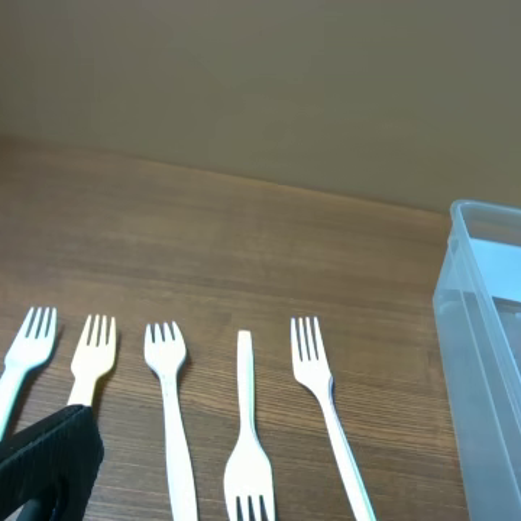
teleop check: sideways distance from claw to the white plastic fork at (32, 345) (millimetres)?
199 left
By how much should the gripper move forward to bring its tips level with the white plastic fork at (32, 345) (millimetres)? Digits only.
188
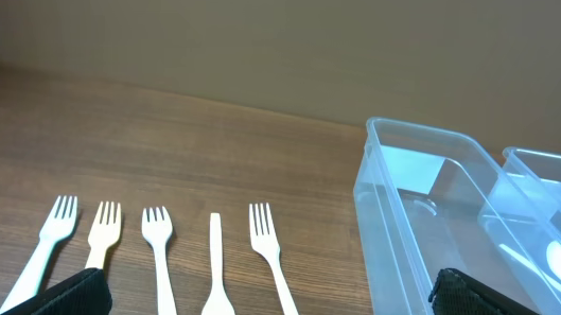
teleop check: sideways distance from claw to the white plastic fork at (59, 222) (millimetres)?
200 left
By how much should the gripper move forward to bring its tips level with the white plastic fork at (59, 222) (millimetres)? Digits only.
190
